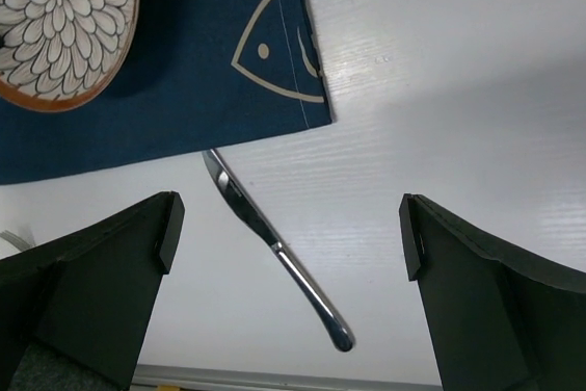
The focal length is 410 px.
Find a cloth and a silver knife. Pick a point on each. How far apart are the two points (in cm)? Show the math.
Cloth: pixel (220, 69), depth ≈ 33.7 cm
Silver knife: pixel (232, 191), depth ≈ 36.5 cm
Difference across the image ≈ 10.4 cm
Depth difference = 36.5 − 33.7 = 2.8 cm
Total distance = √(difference across the image² + depth difference²) = √(10.4² + 2.8²) = 10.8 cm
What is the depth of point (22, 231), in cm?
49.2
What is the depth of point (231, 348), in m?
0.415
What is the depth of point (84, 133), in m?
0.411
